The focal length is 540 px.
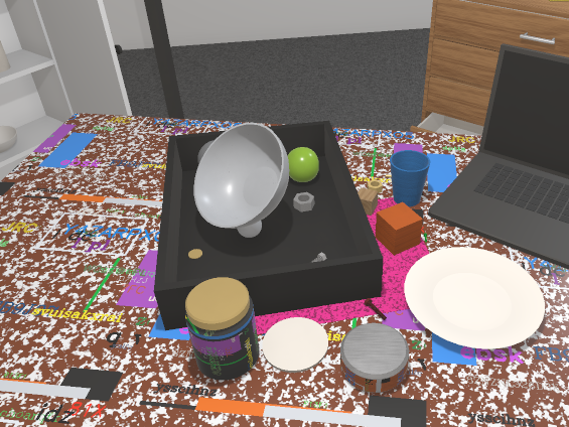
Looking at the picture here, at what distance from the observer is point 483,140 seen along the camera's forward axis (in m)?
1.023

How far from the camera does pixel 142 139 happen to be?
3.850ft

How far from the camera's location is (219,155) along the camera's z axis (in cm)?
89.9

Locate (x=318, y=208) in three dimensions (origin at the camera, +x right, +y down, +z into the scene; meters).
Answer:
(0.060, -0.008, 0.940)

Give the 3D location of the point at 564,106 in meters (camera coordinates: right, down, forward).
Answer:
(0.490, -0.188, 0.897)

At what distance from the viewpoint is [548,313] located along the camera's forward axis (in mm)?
722

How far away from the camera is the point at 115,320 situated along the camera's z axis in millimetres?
777

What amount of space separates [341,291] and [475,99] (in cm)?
130.1

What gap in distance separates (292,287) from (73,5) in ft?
4.079

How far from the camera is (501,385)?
642 mm

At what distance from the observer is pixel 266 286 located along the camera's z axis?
0.730 metres

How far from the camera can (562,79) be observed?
88.0 cm

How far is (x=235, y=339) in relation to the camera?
63.9 cm

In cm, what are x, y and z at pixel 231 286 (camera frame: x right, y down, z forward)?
(-6.3, 8.7, 66.0)

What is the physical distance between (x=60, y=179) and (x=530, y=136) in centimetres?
88.1
